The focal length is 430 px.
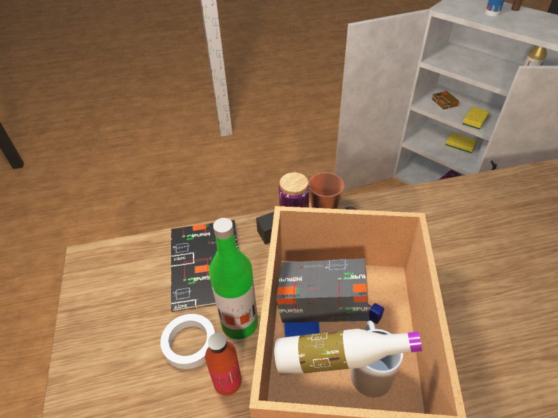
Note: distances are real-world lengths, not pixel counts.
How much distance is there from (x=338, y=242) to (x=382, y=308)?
0.544ft

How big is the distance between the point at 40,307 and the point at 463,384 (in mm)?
1488

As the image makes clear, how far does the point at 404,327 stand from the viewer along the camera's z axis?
2.875 feet

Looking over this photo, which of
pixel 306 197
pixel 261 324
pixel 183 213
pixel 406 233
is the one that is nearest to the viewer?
pixel 261 324

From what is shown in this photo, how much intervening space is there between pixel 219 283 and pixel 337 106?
6.480 ft

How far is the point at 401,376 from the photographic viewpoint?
2.645 ft

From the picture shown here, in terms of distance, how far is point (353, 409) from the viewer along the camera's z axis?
1.991ft

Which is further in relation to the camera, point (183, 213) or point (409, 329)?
point (183, 213)

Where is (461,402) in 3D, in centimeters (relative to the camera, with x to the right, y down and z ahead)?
(25.7, 27.3, 61.1)

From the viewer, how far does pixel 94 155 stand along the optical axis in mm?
2258

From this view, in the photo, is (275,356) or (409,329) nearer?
(275,356)

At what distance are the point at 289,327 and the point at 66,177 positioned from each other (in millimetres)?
1700

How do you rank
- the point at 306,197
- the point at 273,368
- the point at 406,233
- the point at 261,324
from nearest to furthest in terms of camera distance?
the point at 261,324 < the point at 273,368 < the point at 406,233 < the point at 306,197

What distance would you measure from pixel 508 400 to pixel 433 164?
4.902ft

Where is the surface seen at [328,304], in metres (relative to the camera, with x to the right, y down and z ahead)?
(0.091, 0.173, 0.790)

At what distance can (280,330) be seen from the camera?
34.52 inches

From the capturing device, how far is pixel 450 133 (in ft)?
6.476

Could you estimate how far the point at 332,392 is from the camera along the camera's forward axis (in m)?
0.789

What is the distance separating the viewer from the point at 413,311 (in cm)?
87.5

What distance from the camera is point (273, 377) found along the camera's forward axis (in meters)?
0.811

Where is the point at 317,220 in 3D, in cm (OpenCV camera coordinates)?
(8.0, 2.4, 89.2)

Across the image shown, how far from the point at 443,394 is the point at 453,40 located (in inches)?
60.13

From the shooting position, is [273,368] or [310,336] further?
[273,368]
